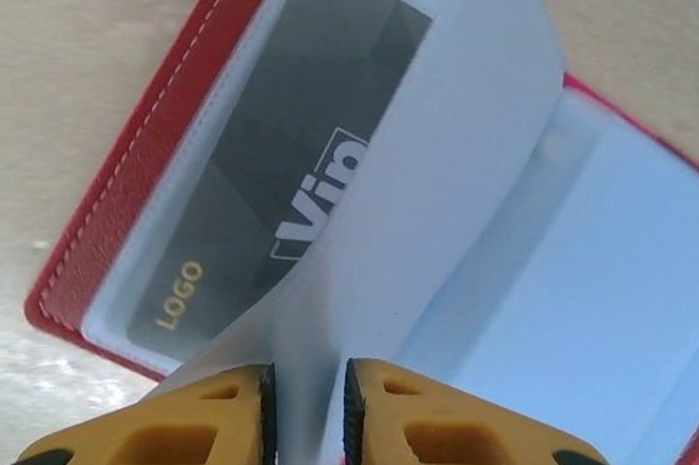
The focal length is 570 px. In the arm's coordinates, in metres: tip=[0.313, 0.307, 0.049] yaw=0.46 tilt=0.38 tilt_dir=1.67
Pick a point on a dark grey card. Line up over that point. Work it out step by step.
Dark grey card: pixel (268, 130)
Going straight down, the gripper lands at: (311, 382)
Gap right in the picture ≈ -0.006 m
Gap up in the picture ≈ 0.043 m
Picture right, in the arm's axes = (cos(yaw), sin(yaw)) = (cos(0.46), sin(0.46)) = (0.896, 0.444)
Picture up, in the arm's axes = (-sin(yaw), cos(yaw)) = (-0.444, 0.896)
Move = gap right × picture right + gap up × picture up = -0.006 × (0.896, 0.444) + 0.043 × (-0.444, 0.896) = (-0.024, 0.036) m
Goal = tip + move = (0.313, 0.307) + (-0.024, 0.036) = (0.289, 0.343) m
Length of the move = √((-0.024)² + 0.036²) = 0.043 m
Already lined up (within 0.02 m)? 0.043 ≥ 0.02, so no
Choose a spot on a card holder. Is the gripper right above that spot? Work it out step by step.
Card holder: pixel (119, 203)
Going straight down, the gripper lands at: (311, 382)
Gap right in the picture ≈ -0.036 m
Gap up in the picture ≈ 0.028 m
Picture right, in the arm's axes = (cos(yaw), sin(yaw)) = (cos(0.46), sin(0.46)) = (0.896, 0.444)
Picture up, in the arm's axes = (-sin(yaw), cos(yaw)) = (-0.444, 0.896)
Move = gap right × picture right + gap up × picture up = -0.036 × (0.896, 0.444) + 0.028 × (-0.444, 0.896) = (-0.045, 0.009) m
Goal = tip + move = (0.313, 0.307) + (-0.045, 0.009) = (0.268, 0.316) m
Length of the move = √((-0.045)² + 0.009²) = 0.046 m
Lined up (within 0.02 m)? 0.046 ≥ 0.02, so no
